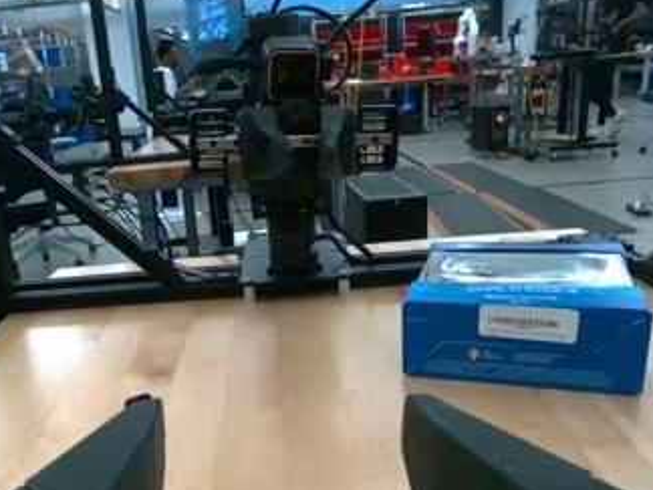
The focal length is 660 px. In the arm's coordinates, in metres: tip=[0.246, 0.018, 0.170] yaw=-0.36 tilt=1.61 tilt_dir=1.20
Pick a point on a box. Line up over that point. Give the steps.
Box: pixel (527, 317)
Going straight down, the gripper lands: below the picture
Error right in the picture ≈ 0.194 m
Error up in the picture ≈ 0.352 m
Picture right, in the arm's axes = (cos(yaw), sin(yaw)) = (cos(-0.36), sin(-0.36)) = (0.936, -0.352)
Picture up, in the arm's axes = (-sin(yaw), cos(yaw)) = (0.352, 0.936)
Move = error right · picture right + error up · picture up = 0.194 · (0.936, -0.352) + 0.352 · (0.352, 0.936) = (0.305, 0.261) m
Target = tip + move = (0.246, 0.018) + (0.305, 0.261) = (0.551, 0.279) m
Distance to move = √(0.305² + 0.261²) = 0.401 m
Lined up before moving (within 0.02 m)? 0.401 ≥ 0.02, so no
